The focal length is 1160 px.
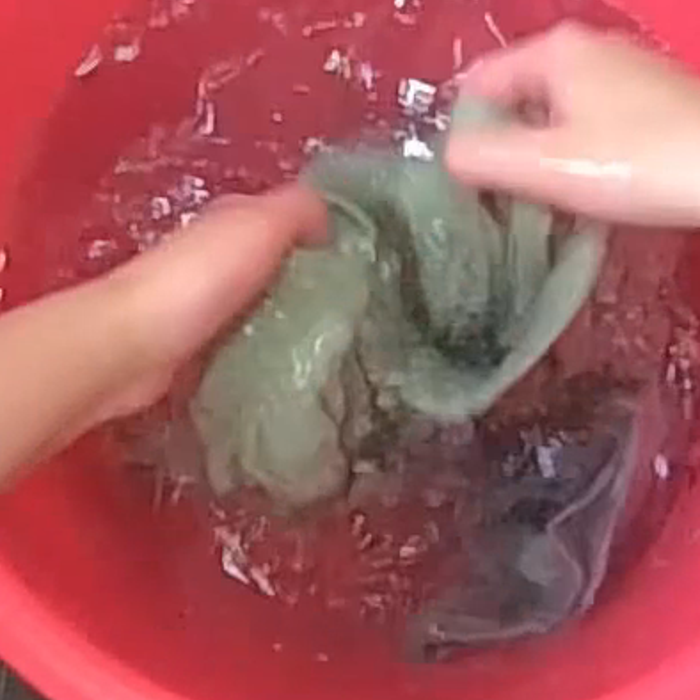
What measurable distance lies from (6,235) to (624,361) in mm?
254

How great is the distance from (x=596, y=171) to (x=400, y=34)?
0.545 ft

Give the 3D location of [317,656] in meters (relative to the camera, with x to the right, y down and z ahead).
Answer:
(-0.013, 0.121, 0.461)

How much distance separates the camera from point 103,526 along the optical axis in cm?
45.2

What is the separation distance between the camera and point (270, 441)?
42.7cm

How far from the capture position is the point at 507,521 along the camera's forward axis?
48.4 centimetres

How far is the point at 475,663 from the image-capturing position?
1.532ft

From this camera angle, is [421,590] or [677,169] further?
[421,590]

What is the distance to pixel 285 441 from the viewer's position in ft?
1.40

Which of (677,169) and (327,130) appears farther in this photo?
(327,130)

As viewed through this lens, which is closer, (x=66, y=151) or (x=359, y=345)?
(x=359, y=345)

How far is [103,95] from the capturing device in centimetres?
49.0

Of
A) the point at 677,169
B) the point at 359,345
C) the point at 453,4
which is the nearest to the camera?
the point at 677,169

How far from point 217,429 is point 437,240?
0.372 ft

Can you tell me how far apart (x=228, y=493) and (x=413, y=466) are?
0.243 feet

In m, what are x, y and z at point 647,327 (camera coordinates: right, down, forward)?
(0.119, -0.009, 0.459)

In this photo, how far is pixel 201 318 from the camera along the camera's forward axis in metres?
0.38

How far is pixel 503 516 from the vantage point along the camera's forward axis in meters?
0.48

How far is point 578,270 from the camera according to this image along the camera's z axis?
0.41 m

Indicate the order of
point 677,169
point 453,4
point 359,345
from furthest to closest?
point 453,4
point 359,345
point 677,169

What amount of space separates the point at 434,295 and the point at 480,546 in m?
0.11

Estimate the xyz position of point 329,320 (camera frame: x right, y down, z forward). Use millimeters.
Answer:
(-7, -11, 421)

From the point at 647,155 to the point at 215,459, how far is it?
198 mm
